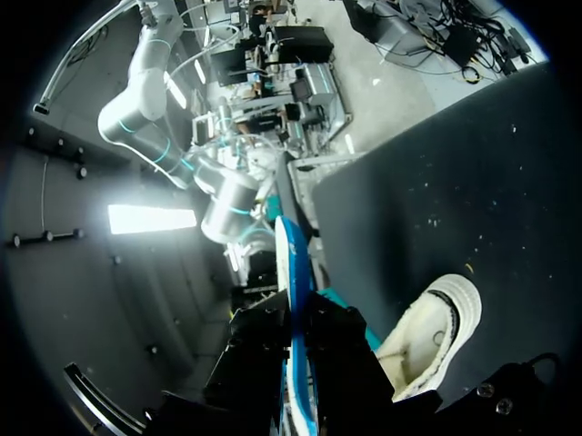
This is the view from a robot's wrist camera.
Prompt: What distance separates point (420,113) from the camera (meters)? A rough figure will do. Just the number.
Response: 0.76

Prompt: Estimate the distance between the camera and point (434,168). Answer in meters. A rough figure will do. Just the number.
Response: 0.16

Prompt: Please determine how far apart point (420,113) and point (427,124) are. Answer in meters. A rough figure will do. Just the number.
Response: 0.97

Prompt: What's the camera depth reading for point (426,307) (meters)? A rough figure will do. Just the number.
Response: 0.15

Prompt: Say whether point (365,286) sits closer to the lens than point (316,104) does. Yes or no?
Response: yes

Prompt: Is point (287,62) less than 0.9 m from the camera? Yes or no?
Response: no

